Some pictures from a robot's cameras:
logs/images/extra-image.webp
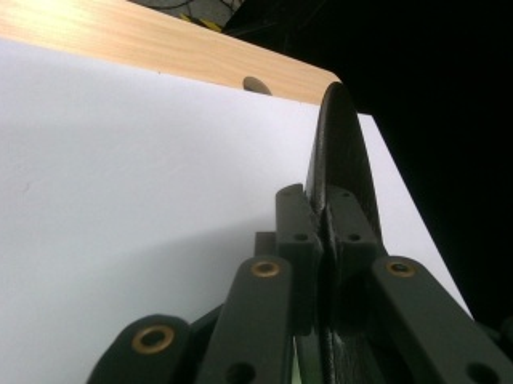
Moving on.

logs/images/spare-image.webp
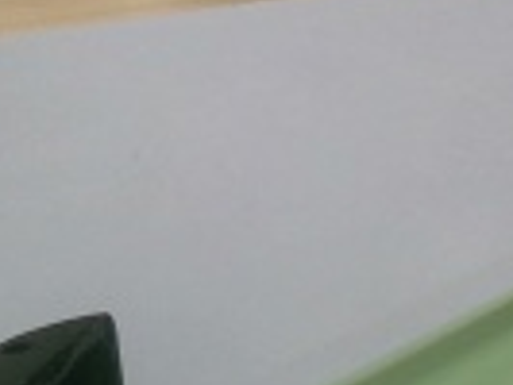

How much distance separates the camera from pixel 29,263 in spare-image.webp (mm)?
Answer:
259 millimeters
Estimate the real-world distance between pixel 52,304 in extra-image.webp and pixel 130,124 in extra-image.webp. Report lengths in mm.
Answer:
135 millimeters
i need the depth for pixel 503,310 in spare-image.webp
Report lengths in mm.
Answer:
236 millimeters
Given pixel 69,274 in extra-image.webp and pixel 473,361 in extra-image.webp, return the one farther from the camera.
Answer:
pixel 69,274 in extra-image.webp
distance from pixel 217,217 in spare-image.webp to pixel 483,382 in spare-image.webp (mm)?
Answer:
107 millimeters
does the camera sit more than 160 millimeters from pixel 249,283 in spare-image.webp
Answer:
yes
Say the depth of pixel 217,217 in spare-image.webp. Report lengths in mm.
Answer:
286 millimeters
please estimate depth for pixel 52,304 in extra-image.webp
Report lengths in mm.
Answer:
184 millimeters
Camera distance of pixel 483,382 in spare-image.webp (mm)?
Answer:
222 millimeters
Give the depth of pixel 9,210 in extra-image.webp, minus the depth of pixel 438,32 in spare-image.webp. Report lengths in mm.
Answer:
-254 millimeters
